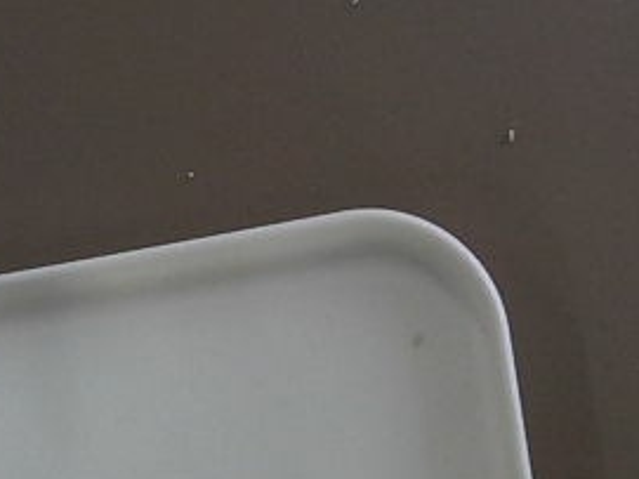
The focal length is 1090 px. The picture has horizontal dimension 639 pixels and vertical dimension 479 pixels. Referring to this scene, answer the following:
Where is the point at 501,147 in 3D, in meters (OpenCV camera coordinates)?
(0.046, -0.023, 0.276)

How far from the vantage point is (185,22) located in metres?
0.296

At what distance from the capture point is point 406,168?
0.281 metres

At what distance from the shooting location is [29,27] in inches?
12.02

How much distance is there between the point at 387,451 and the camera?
276 mm

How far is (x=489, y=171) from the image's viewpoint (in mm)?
276

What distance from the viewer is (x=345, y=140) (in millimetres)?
285

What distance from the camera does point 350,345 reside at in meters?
0.280

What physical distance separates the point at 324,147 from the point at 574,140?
6.3 centimetres

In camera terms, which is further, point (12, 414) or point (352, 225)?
point (12, 414)

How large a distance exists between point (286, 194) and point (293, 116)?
0.067 feet

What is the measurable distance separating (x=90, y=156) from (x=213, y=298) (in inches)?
2.07

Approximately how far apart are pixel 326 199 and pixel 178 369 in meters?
0.060

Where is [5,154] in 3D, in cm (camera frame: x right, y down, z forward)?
(-8.7, -2.3, 30.4)

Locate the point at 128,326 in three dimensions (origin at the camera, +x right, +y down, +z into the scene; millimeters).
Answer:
(-51, 24, 292)

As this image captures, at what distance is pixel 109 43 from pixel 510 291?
127 mm

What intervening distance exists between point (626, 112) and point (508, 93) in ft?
0.095

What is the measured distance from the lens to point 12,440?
0.298 meters

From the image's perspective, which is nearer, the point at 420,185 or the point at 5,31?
the point at 420,185

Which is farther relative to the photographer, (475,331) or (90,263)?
(90,263)

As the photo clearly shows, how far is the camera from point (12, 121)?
305mm
